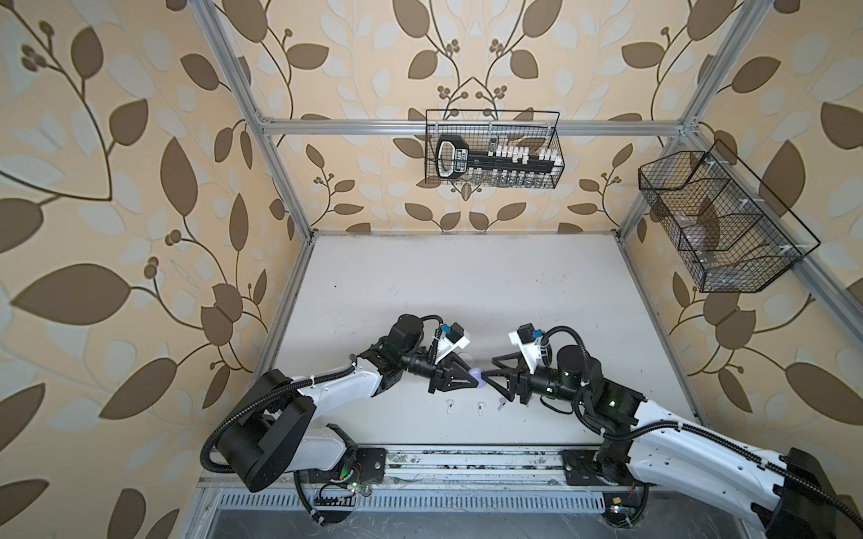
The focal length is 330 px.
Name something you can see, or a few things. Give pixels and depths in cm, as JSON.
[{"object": "black tool with white pieces", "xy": [455, 157], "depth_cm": 84.7}]
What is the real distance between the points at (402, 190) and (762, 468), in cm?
102.3
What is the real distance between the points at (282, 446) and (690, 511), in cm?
83.0
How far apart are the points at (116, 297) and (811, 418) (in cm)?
126.9
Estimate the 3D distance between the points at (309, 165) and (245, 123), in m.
0.195
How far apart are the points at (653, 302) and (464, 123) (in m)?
0.833
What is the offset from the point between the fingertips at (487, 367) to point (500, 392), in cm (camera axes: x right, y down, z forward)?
2.0, 3.4, -5.6
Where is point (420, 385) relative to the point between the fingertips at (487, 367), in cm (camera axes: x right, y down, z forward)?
-14.4, 3.1, -2.4
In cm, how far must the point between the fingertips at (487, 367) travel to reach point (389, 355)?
21.5
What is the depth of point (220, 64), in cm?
79.9
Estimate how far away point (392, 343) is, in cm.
67.4
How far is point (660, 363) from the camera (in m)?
0.919
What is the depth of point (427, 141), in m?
0.954
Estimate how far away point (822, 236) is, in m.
0.601
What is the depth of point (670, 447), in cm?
51.3
